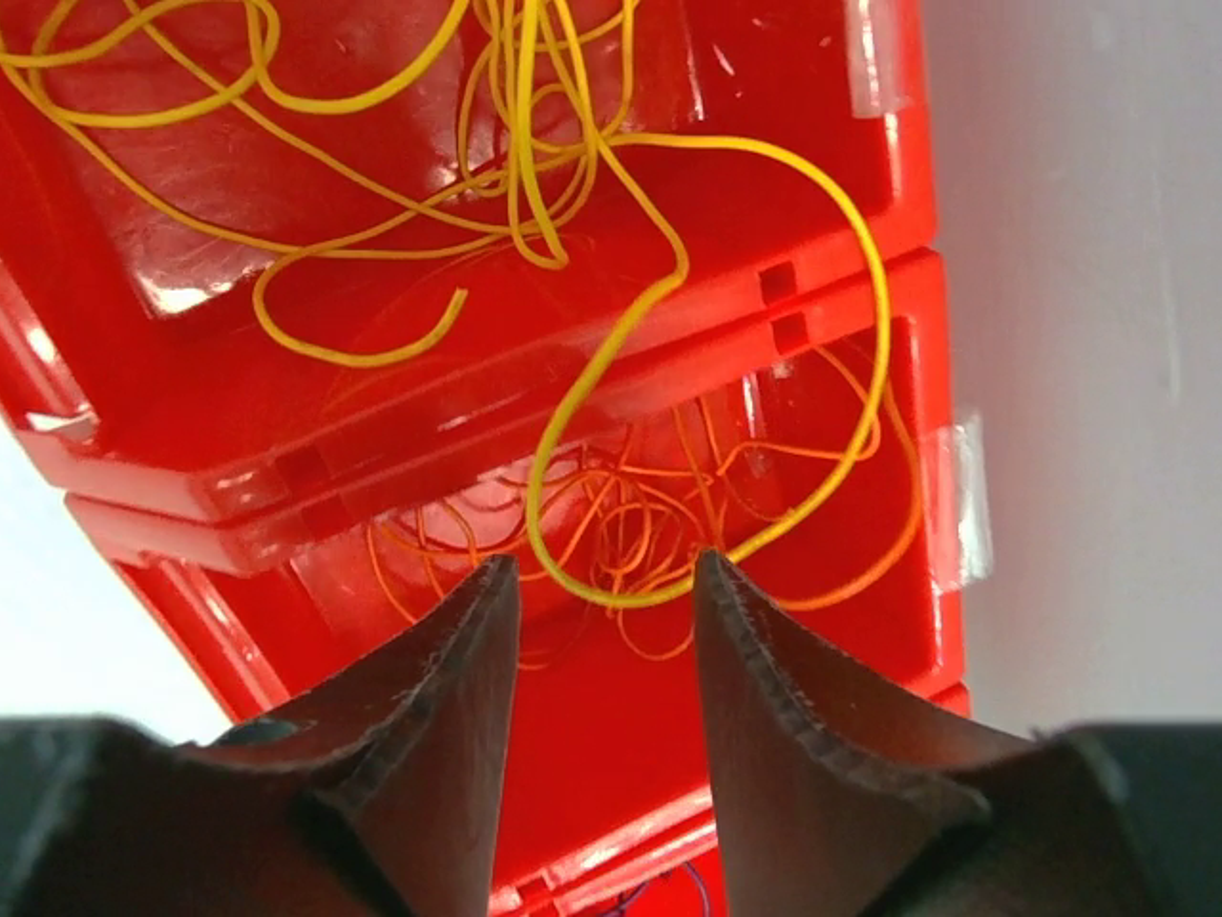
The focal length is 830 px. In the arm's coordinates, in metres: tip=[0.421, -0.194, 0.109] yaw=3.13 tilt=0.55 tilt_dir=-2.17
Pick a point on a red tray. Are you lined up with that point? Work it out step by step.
Red tray: at (191, 425)
Where the gripper would land: (509, 409)
Error right in the image ≈ -0.067 m
Error up in the image ≈ 0.024 m
Image right, in the arm's axes = (cos(yaw), sin(yaw)) = (cos(3.13), sin(3.13)) = (-1.000, 0.012)
Image up, in the arm's axes = (-sin(yaw), cos(yaw)) = (-0.012, -1.000)
Move = error right × image right + error up × image up = -0.067 × (-1.000, 0.012) + 0.024 × (-0.012, -1.000) = (0.067, -0.025) m
New position = tip + move = (0.421, -0.194) + (0.067, -0.025) = (0.488, -0.219) m
Distance to move = √(0.067² + (-0.025)²) = 0.072 m
Lined up (within 0.02 m)? 0.072 ≥ 0.02, so no
